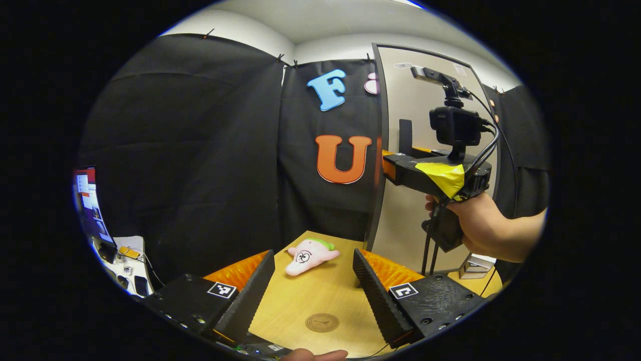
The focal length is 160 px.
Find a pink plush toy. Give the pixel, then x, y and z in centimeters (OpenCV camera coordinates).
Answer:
[309,255], at (-3.7, 29.3, 51.9)

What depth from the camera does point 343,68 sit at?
77.0cm

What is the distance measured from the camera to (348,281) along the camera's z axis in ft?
1.506

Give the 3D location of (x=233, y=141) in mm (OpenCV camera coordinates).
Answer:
(-430, -237, 685)

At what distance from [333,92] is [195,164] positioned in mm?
863

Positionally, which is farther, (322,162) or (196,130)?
(322,162)

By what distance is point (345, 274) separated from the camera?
19.83 inches

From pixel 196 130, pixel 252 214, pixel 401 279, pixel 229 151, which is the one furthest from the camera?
pixel 252 214

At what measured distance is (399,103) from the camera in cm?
29.1

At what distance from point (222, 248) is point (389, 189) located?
2.837 feet

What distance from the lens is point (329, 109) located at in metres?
0.823

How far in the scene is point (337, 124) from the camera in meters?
0.813

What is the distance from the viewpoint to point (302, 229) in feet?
3.105

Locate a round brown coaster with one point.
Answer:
[322, 323]

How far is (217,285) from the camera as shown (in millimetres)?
62

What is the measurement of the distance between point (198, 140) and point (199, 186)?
24.2 centimetres

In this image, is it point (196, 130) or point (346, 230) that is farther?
point (346, 230)

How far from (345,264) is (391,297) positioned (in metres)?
0.591

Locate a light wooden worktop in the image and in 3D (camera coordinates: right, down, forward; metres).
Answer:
(300, 301), at (-0.058, 0.400, 0.354)

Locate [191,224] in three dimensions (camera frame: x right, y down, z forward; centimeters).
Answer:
(-61.8, 22.6, 55.9)
